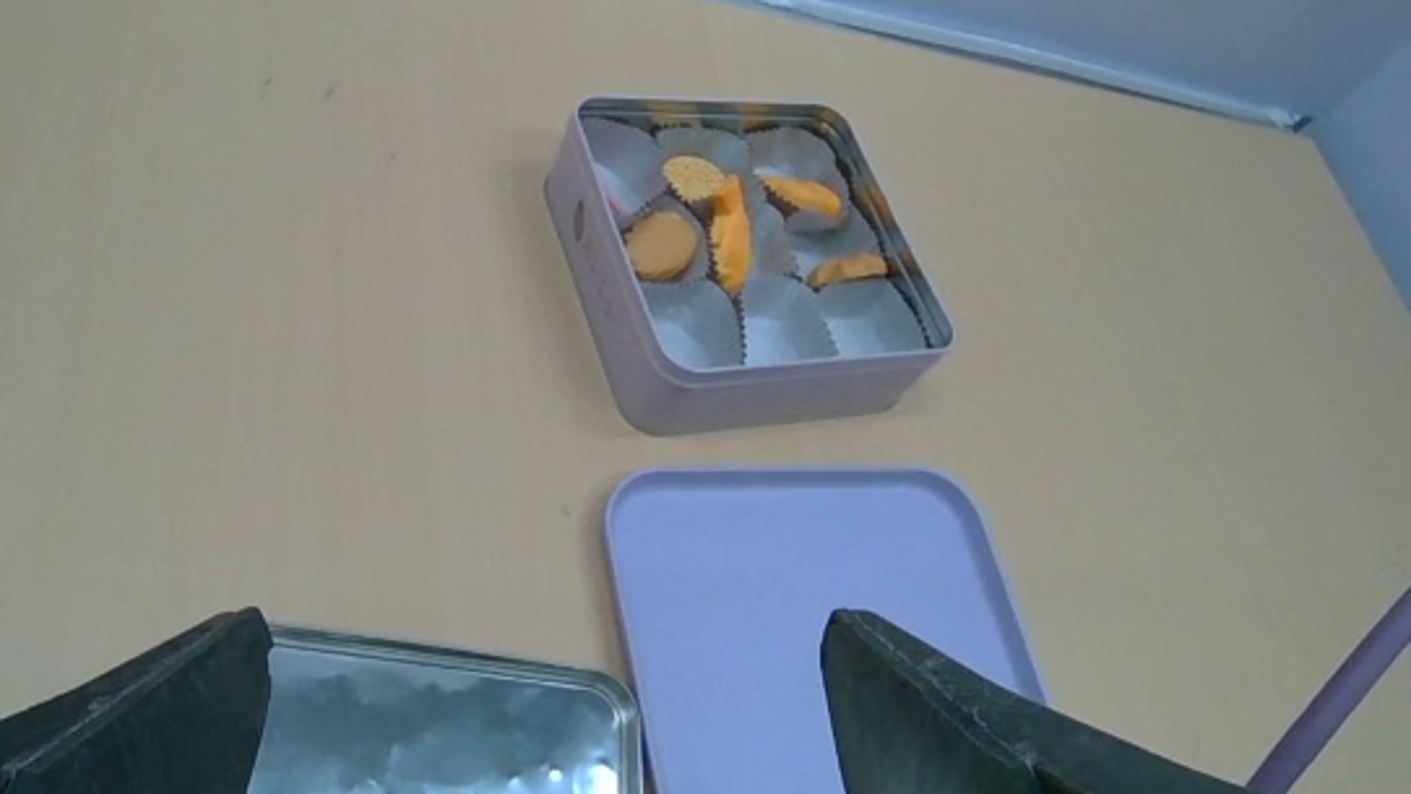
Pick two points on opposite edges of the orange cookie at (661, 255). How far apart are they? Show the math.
Physical size ~ 3.8 cm
Endpoints: (661, 212), (661, 279)
Size in the image = 279 - 212 = 67 px
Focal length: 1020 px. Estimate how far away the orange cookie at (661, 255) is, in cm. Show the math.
Depth = focal length * physical size / size in the image = 1020 * 3.8 / 67 = 57.9 cm
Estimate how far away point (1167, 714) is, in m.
0.540
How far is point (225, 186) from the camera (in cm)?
51.3
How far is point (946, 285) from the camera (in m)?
0.644
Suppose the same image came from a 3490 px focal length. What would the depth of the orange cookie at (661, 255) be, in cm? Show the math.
Depth = focal length * physical size / size in the image = 3490 * 3.8 / 67 = 197.9 cm
